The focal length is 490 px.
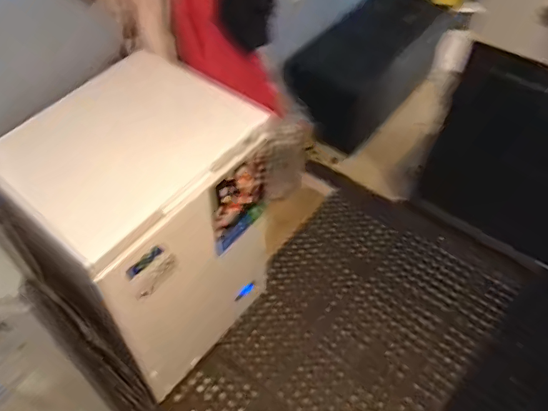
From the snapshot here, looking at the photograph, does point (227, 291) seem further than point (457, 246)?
No

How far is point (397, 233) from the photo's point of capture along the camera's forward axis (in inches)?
74.15

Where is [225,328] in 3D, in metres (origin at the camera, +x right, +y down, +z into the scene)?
(-0.164, 0.404, 1.633)

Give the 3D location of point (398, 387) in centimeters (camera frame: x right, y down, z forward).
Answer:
(37.5, 55.9, 160.3)

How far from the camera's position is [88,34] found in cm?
113.9

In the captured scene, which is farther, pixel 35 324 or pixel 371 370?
pixel 371 370

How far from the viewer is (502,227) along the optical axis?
1.70 m

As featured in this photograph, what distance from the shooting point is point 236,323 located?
1.67 metres

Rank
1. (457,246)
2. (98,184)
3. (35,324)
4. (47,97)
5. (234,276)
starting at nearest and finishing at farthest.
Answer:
(35,324)
(47,97)
(98,184)
(234,276)
(457,246)

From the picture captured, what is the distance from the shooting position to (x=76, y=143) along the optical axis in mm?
1243

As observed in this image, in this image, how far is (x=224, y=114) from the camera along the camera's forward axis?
4.740 feet

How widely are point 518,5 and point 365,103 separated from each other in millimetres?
892

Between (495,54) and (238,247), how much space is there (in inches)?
36.15

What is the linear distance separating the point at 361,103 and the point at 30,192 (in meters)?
1.43

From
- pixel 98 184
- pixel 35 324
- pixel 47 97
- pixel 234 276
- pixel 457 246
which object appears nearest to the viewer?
pixel 35 324

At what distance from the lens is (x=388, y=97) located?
85.89 inches

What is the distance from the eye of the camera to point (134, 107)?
4.281ft

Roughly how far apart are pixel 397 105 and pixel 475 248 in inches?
29.78

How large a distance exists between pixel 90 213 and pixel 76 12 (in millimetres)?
533

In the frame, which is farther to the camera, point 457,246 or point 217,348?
point 457,246

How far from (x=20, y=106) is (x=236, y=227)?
61.2 cm

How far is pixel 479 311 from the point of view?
1.74m

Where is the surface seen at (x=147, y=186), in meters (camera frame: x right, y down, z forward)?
(-0.368, -0.055, 1.402)
